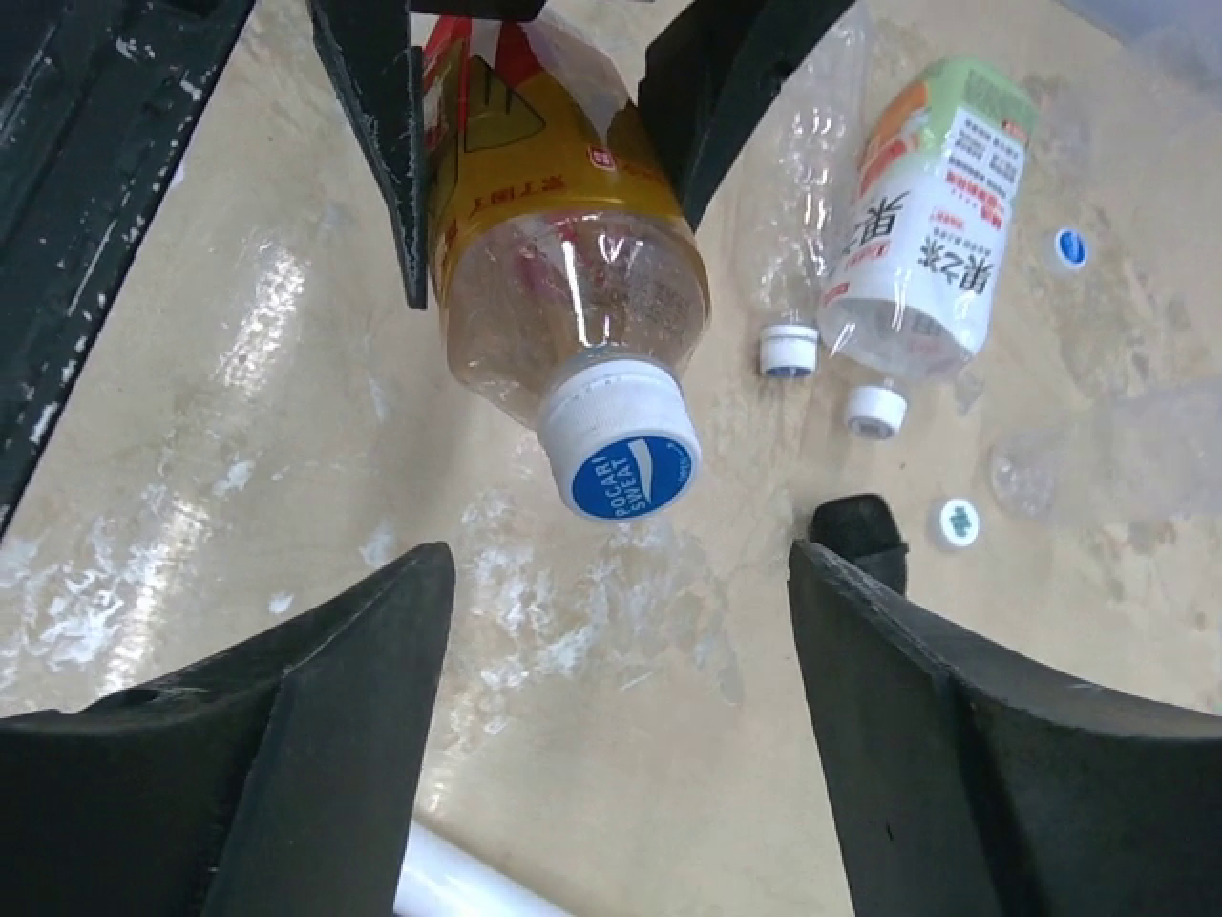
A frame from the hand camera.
Can you confirm whether the white cap located at [617, 434] is wider than 15mm? (yes/no)
yes

I need the bottle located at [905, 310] at the white cap located at [617, 434]. Do I move it left or right in the picture?
left

Would a robot that picked up the bottle and carried it to the white cap located at [617, 434] need to move it farther from the camera or closer to the camera?
closer

